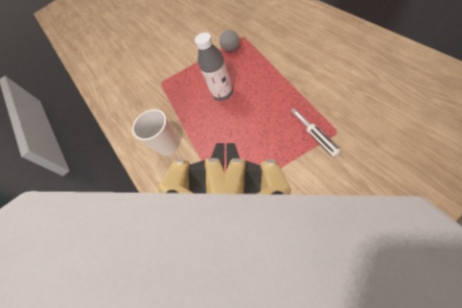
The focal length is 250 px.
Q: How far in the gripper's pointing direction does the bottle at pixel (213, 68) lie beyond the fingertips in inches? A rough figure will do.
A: ~15 in
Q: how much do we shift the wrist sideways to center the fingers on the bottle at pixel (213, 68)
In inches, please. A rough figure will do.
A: left by 1 in
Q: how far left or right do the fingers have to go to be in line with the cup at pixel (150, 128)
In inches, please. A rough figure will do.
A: left by 6 in
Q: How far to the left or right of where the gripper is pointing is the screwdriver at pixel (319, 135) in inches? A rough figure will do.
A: right by 7 in
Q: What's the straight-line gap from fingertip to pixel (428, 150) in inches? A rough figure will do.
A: ~18 in
